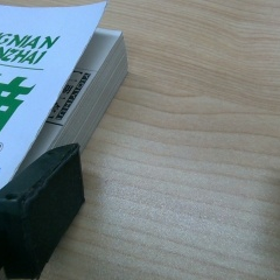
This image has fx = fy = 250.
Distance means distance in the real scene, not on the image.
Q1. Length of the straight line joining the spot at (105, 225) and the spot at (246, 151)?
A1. About 6.6 cm.

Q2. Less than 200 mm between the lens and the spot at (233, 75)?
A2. Yes.

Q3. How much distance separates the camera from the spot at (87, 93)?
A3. About 10.5 cm.

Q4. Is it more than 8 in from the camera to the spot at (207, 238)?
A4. No.

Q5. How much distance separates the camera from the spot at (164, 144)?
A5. About 11.2 cm.

